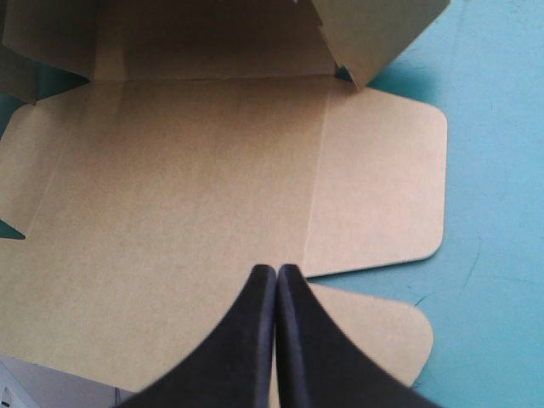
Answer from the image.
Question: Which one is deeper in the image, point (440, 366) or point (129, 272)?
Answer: Point (129, 272)

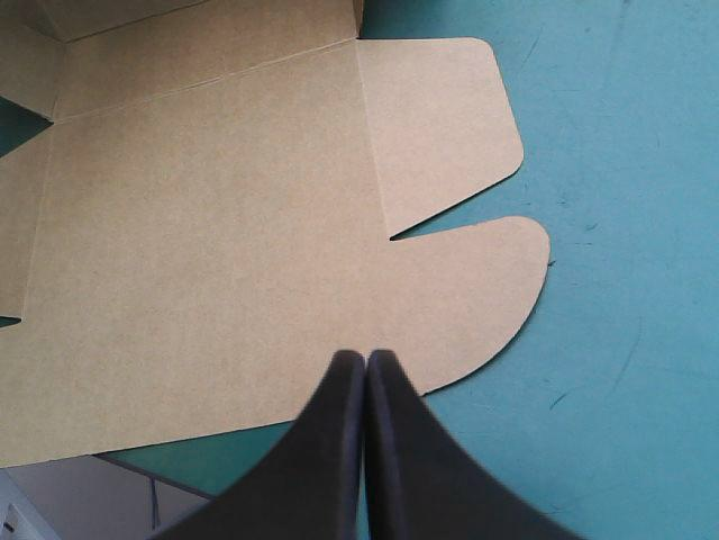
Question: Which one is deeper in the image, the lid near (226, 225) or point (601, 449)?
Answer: The lid near (226, 225)

